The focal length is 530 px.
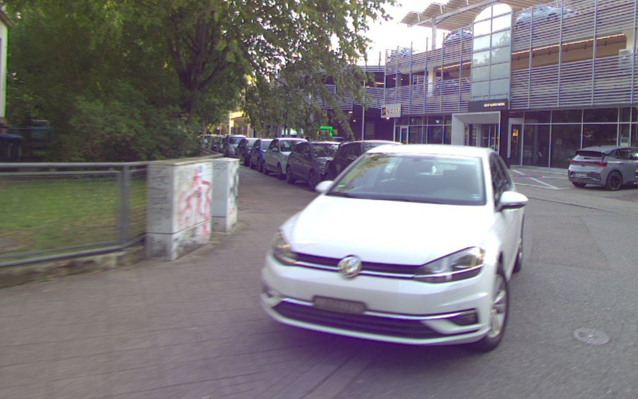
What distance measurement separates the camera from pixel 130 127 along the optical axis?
12.7 metres

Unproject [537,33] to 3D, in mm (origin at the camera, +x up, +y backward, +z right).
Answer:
(8552, -27197, 11797)

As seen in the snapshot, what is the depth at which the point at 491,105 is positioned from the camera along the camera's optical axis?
98.4ft

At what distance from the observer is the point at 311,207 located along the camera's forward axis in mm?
4241

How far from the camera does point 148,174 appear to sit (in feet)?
20.3

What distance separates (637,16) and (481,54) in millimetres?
10319

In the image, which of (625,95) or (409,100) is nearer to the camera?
(625,95)

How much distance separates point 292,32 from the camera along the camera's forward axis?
1892cm

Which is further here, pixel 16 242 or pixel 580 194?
pixel 580 194

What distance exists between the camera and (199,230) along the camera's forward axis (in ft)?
22.9

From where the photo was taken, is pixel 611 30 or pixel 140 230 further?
pixel 611 30

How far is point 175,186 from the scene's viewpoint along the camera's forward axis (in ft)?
20.5

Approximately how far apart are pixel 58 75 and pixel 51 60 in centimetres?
167

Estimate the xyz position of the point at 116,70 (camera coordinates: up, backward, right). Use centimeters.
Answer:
(375, -1635, -603)

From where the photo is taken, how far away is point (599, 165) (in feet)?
58.9

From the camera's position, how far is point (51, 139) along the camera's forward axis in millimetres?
14275

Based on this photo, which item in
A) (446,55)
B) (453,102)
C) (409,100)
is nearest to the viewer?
(453,102)

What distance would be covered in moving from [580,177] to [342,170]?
651 inches

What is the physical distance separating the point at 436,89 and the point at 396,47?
650cm

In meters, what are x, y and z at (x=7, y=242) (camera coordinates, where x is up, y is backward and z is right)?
(-0.40, -6.00, -3.24)

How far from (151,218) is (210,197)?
3.57 ft

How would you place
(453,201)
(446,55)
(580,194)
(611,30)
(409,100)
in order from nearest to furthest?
(453,201)
(580,194)
(611,30)
(446,55)
(409,100)

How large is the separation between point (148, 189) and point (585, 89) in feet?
79.0
